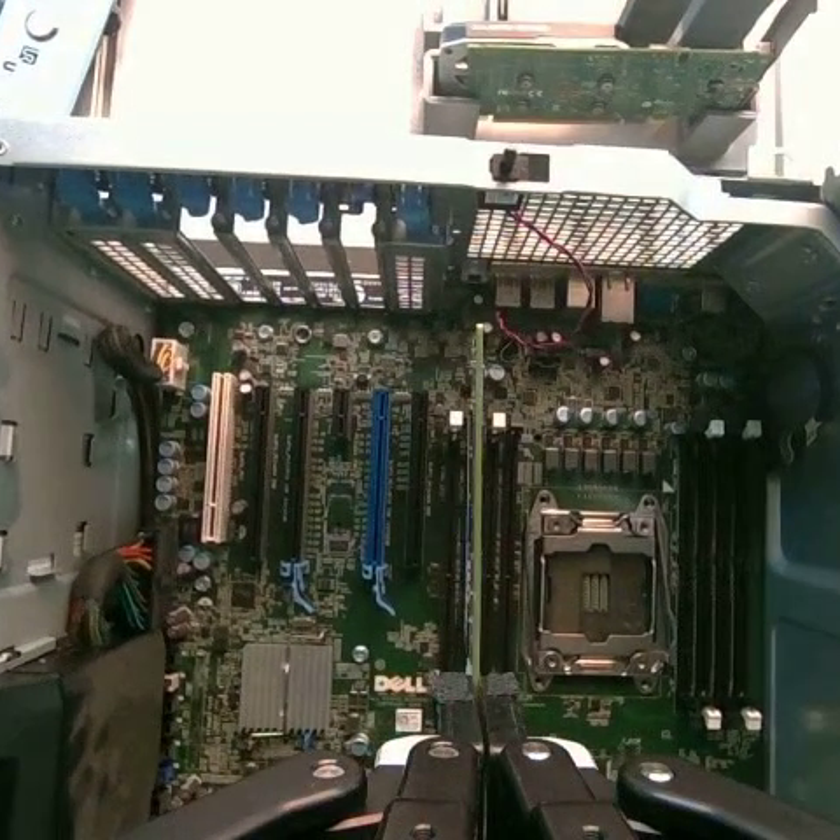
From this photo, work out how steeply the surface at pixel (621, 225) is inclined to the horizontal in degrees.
85°
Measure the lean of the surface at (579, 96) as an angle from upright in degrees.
3°
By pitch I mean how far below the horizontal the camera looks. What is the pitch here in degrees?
80°
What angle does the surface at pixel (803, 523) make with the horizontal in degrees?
88°
